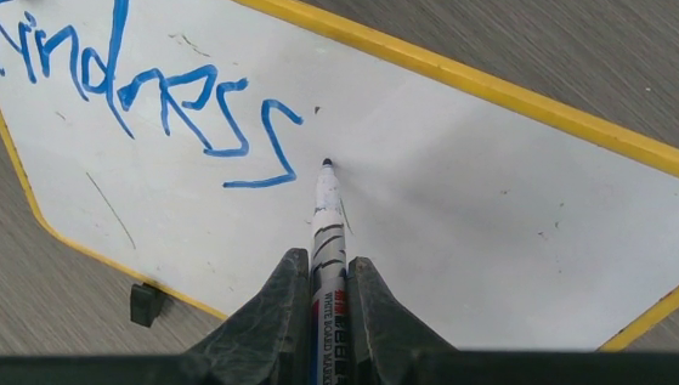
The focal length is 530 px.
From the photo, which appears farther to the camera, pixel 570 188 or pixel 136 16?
pixel 136 16

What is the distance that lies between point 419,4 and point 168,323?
265mm

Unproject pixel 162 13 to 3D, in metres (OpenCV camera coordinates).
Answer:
(-0.060, -0.060, 0.178)

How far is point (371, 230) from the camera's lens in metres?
0.210

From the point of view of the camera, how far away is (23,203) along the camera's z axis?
1.152ft

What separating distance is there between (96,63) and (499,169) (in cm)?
15.8

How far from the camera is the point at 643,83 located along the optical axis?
0.331m

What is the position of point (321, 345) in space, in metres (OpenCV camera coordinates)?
(-0.004, 0.032, 0.109)

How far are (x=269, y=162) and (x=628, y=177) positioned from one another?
0.409 feet

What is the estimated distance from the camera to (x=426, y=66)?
0.506 feet

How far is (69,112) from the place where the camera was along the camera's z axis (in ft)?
0.772

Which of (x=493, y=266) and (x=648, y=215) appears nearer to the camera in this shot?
(x=648, y=215)

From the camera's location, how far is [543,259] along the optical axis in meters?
0.184

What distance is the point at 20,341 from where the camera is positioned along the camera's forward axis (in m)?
0.341

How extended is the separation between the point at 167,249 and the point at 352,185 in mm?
135

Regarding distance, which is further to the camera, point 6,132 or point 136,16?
point 6,132

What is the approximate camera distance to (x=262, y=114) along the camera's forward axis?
191 mm

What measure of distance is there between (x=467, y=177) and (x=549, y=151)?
28 mm

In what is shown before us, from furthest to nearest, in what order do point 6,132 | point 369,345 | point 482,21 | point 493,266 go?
1. point 482,21
2. point 6,132
3. point 493,266
4. point 369,345

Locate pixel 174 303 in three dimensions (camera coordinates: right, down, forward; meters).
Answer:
(-0.106, 0.071, 0.337)

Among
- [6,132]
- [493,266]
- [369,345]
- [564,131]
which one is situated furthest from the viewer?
[6,132]

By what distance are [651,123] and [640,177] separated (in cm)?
21.1

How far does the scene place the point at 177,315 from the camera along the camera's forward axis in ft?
1.099
